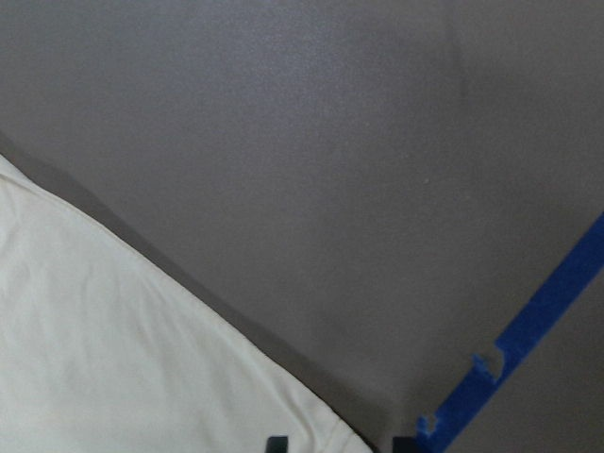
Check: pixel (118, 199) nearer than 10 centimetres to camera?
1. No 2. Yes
1

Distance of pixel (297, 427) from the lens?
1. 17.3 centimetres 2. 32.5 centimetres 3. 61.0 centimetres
1

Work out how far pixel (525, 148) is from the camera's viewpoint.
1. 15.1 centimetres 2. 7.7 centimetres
1

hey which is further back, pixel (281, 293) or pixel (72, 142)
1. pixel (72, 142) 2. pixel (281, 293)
1

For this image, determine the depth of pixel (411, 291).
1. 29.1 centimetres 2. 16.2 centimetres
2

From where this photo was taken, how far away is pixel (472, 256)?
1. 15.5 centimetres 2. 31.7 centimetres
1

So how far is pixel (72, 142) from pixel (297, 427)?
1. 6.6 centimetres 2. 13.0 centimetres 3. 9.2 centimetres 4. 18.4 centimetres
4

